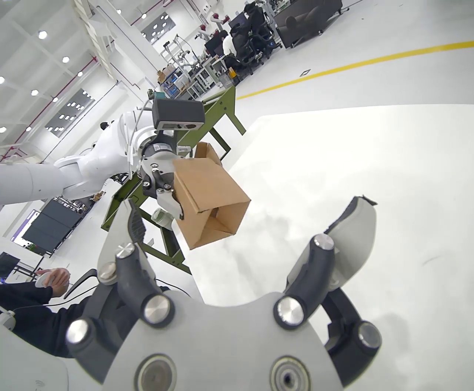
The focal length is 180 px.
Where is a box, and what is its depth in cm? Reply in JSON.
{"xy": [214, 204], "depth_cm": 21.2}
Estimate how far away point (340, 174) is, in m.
0.35
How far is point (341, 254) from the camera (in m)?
0.07
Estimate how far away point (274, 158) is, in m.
0.53
